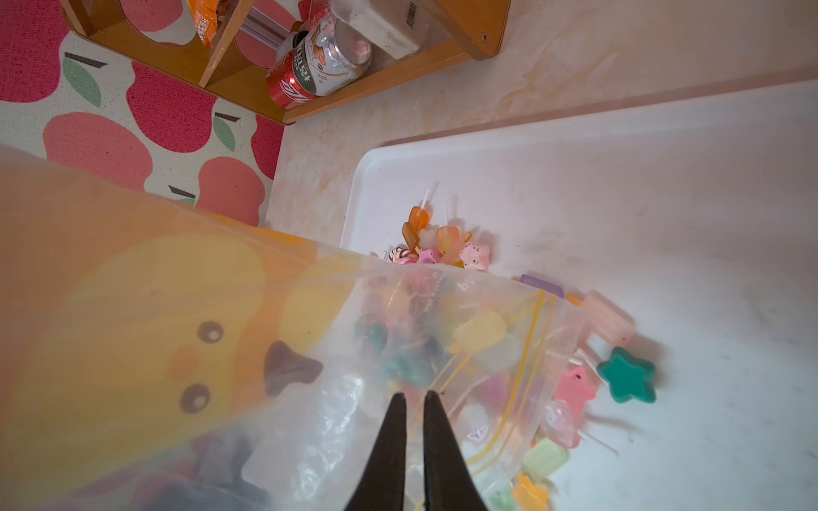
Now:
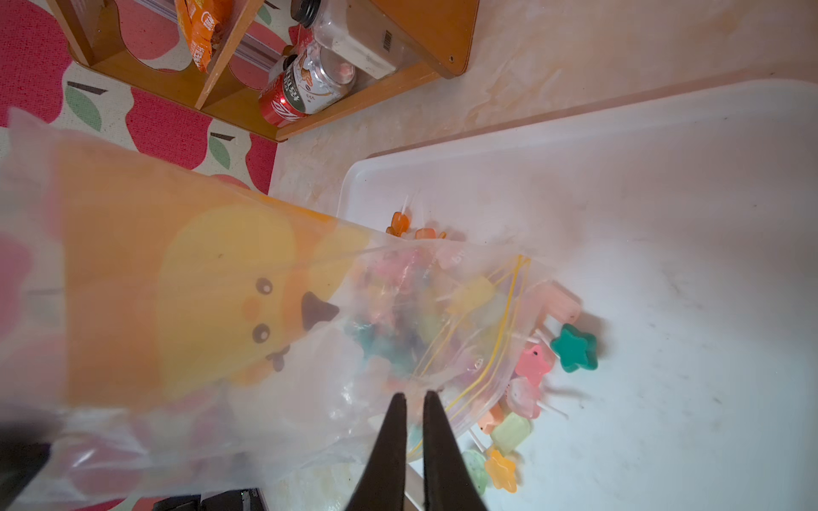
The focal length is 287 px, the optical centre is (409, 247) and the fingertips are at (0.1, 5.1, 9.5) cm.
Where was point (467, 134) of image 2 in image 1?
[499, 124]
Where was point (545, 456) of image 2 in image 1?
[584, 490]
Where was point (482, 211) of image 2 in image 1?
[515, 210]
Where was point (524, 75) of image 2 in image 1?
[570, 58]
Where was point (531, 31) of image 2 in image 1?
[580, 7]
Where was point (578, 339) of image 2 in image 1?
[634, 367]
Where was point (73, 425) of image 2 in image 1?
out of view
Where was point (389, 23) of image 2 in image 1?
out of view
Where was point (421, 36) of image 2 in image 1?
[454, 9]
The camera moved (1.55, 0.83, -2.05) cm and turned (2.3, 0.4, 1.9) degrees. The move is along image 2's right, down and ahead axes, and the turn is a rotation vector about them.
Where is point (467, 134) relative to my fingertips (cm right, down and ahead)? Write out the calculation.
Same point in image 1: (499, 124)
Lens distortion: small
With the camera's turn undone = (499, 124) rotated by (-2.3, -0.4, -1.9) degrees = (491, 135)
Disparity in x = 491 - 467 = 24 px
Pixels from centre = 491 - 409 = 82 px
Depth = (focal length × move right - pixels from centre × move ahead) / disparity = (287 × 1.55 - 82 × (-2.05)) / 24 = (444.85 - (-168.1)) / 24 = 612.95 / 24 = 25.5 cm
Right of the camera ≈ 5.1 cm
Down from the camera ≈ -9.3 cm
From the fingertips = (right, down, depth) - fingertips = (5.1, -9.3, 25.5) - (0.1, 5.1, 9.5) = (5.0, -14.4, 16.0) cm
Between the fingers? no
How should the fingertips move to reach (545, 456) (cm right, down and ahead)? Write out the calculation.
Same point in image 1: (584, 490)
Lens distortion: small
With the camera's turn undone = (584, 490) rotated by (-2.3, -0.4, -1.9) degrees = (596, 503)
Disparity in x = 596 - 545 = 51 px
Pixels from centre = 596 - 409 = 187 px
Depth = (focal length × move right - pixels from centre × move ahead) / disparity = (287 × 1.55 - 187 × (-2.05)) / 51 = (444.85 - (-383.35)) / 51 = 828.2 / 51 = 16.2 cm
Right of the camera ≈ 7.7 cm
Down from the camera ≈ 11.0 cm
From the fingertips = (right, down, depth) - fingertips = (7.7, 11.0, 16.2) - (0.1, 5.1, 9.5) = (7.6, 5.9, 6.7) cm
Between the fingers? no
